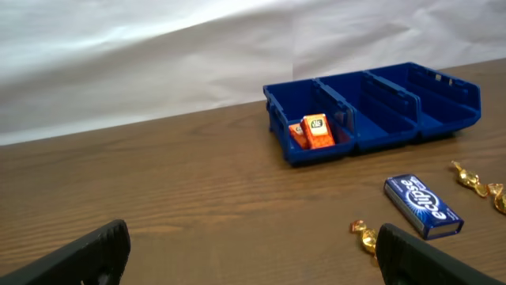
Tell me the along-axis distance from the gripper's tips to the orange candy at (317, 130). Answer in centimeters. Return JSON. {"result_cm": 30}
How much more forward travel do the fingers need to be level with the gold candy at (364, 236)? Answer in centimeters. Return JSON. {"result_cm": 13}
Gripper needs to go left or right to reach the gold candy at (364, 236)? Return JSON. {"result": "right"}
Is the orange candy at (317, 130) on the left or right of the gripper as seen in the photo? Return JSON. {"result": "right"}
